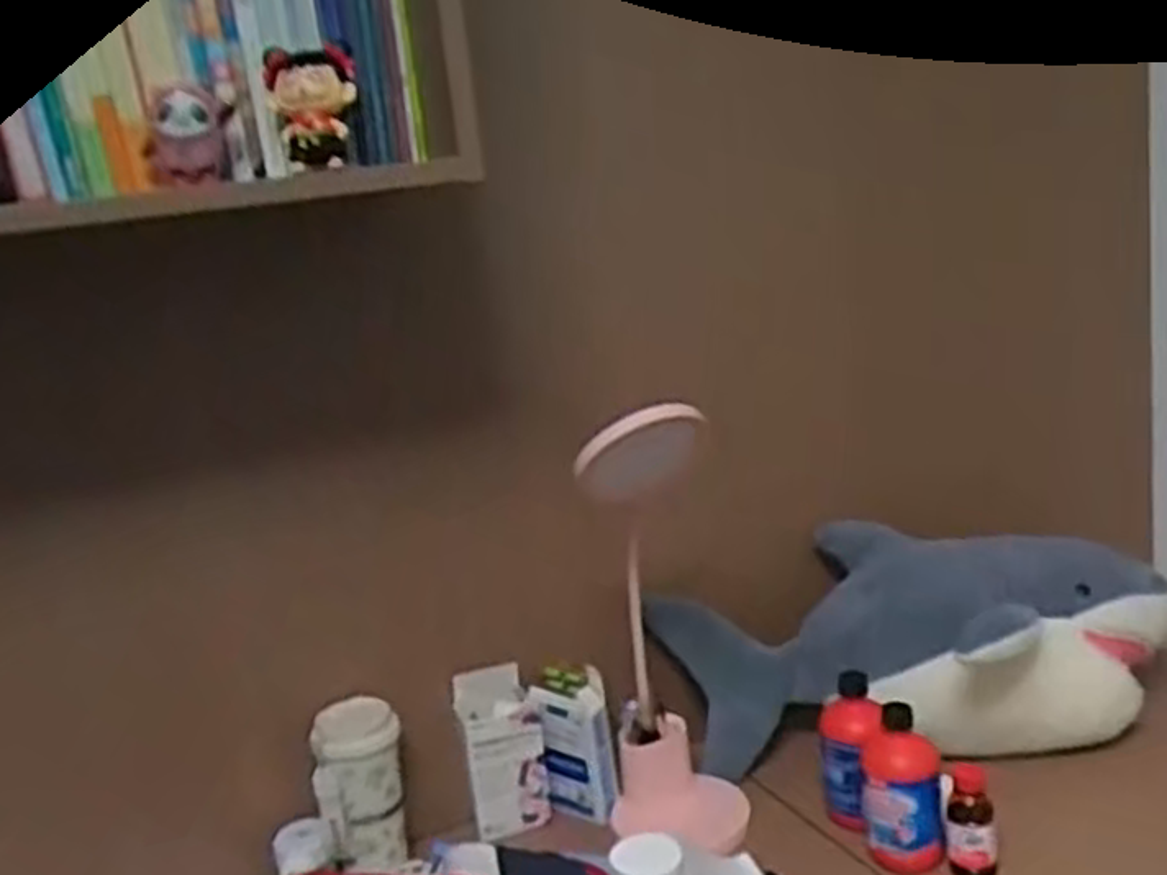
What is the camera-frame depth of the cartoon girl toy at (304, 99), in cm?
87.8
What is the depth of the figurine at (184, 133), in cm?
87.3
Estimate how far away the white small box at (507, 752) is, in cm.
121.1
